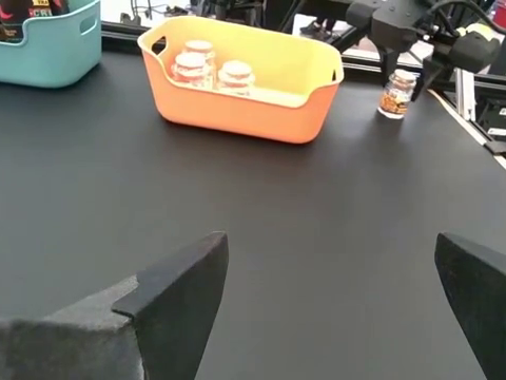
**Question:** The orange tray at (295, 62) or the jar at (394, 101), which one is longer in real life?
**Answer:** the orange tray

**Question:** Horizontally in the photo, is the path from the orange tray at (295, 62) to the jar at (394, 101) to the right or to the left?
**Answer:** right

